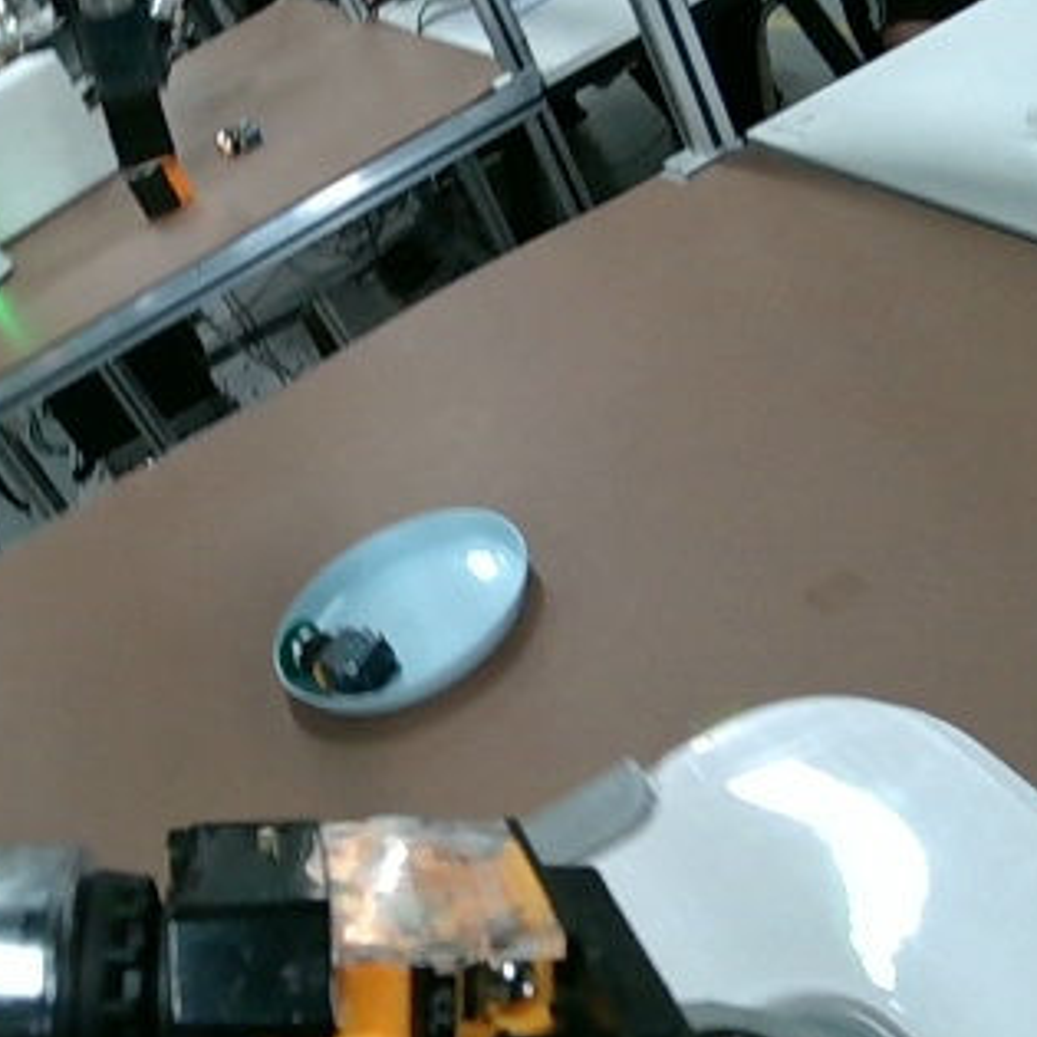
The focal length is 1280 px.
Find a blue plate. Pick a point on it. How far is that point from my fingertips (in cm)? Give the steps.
Where the fingertips would meet: at (270, 913), depth ≈ 16.4 cm
Blue plate: at (436, 584), depth ≈ 84.9 cm
Ahead = object depth - fingertip depth = 84.9 - 16.4 = 68.5 cm
Right of the fingertips ≈ 6.5 cm
Down from the fingertips ≈ 3.0 cm
Distance = √(ahead² + right² + down²) = √(68.5² + 6.5² + 3.0²) = 68.9 cm
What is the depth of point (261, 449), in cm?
122.2
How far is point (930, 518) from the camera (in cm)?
69.1
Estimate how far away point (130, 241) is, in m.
2.250
